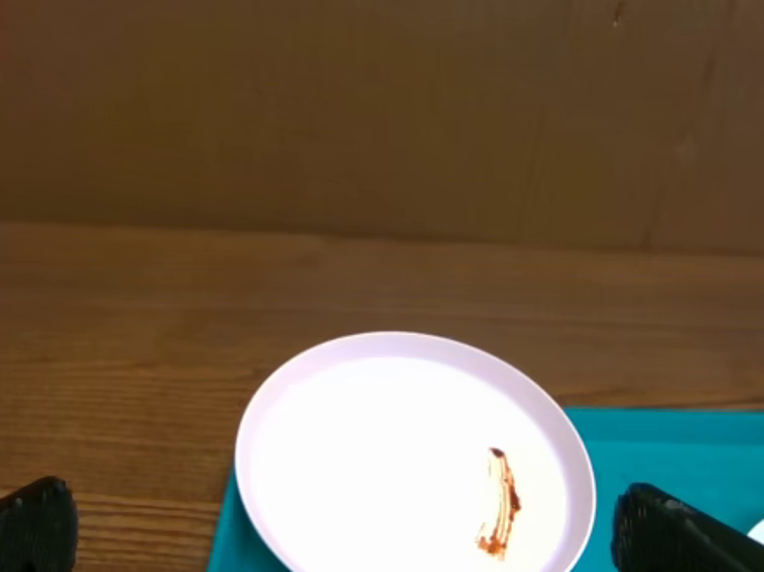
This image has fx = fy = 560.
Suppose a camera move to centre the tray at (756, 456) is too small. Which side of centre will the tray at (756, 456) still be on, right or left? Return JSON. Answer: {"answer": "right"}
After a horizontal flip (left swapped with right), which half of the image would the part of the tray at (756, 456) be in, right or left? Return JSON. Answer: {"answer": "left"}
